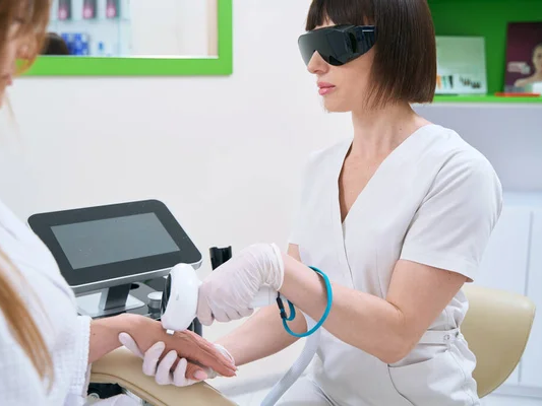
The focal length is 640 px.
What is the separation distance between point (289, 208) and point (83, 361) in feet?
5.42

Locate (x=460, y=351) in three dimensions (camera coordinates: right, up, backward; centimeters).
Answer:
(41, -32, -138)

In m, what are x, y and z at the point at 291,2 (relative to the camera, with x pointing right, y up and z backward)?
(0.08, 0.78, -2.49)

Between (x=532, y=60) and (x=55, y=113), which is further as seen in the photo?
(x=532, y=60)

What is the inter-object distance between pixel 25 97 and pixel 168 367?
1248 millimetres

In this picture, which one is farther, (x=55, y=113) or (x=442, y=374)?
(x=55, y=113)

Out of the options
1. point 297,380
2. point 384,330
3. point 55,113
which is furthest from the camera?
point 55,113

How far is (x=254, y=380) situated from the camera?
2.67m

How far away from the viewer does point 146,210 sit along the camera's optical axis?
1527mm

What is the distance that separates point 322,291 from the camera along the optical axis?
117cm

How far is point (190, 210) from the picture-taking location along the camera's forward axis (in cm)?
239

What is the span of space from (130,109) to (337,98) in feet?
3.33

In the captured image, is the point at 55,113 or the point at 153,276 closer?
the point at 153,276

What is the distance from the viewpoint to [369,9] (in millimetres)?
1344

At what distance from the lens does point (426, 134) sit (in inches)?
53.9

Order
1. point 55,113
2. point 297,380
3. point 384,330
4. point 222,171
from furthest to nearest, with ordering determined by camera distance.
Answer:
point 222,171, point 55,113, point 297,380, point 384,330

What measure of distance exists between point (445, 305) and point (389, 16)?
600 millimetres

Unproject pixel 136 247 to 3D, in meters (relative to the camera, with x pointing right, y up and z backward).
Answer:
(-0.30, -0.10, -1.43)

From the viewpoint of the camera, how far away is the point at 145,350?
113cm

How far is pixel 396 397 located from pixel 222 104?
1.37m

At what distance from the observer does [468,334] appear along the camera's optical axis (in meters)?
1.48

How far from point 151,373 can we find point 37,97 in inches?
48.5

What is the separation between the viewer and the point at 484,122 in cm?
283
